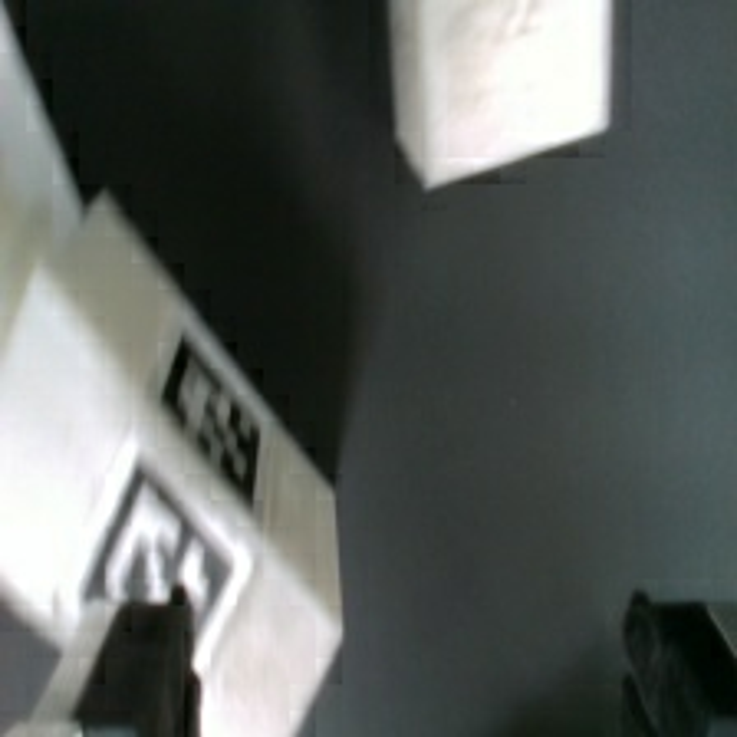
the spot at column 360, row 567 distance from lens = 13.3 cm
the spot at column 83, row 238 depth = 9.3 cm
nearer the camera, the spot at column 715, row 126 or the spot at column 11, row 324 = the spot at column 11, row 324
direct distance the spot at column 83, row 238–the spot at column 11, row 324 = 1.5 cm
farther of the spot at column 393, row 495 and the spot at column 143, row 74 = the spot at column 393, row 495
